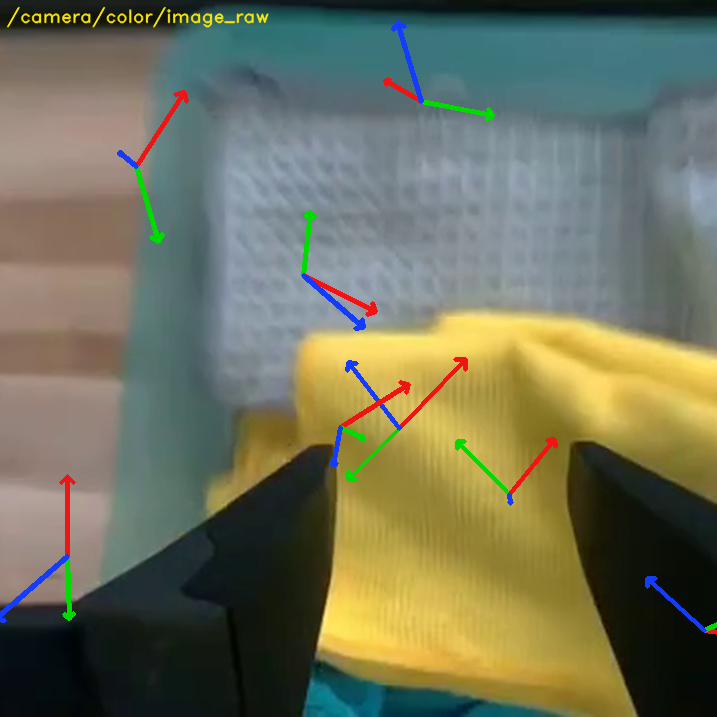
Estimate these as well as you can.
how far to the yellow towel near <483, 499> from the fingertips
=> 5.6 cm
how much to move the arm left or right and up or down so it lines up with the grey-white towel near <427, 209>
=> 0.2 cm to the left and 2.9 cm up
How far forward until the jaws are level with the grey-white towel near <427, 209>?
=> 10.8 cm
